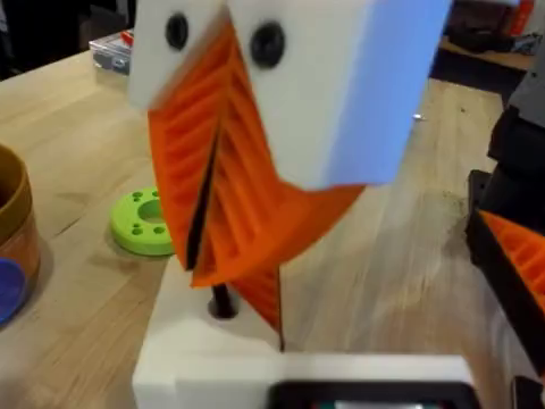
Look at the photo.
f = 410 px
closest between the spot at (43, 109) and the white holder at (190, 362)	the white holder at (190, 362)
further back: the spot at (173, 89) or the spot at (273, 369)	the spot at (173, 89)
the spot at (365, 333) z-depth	339 mm
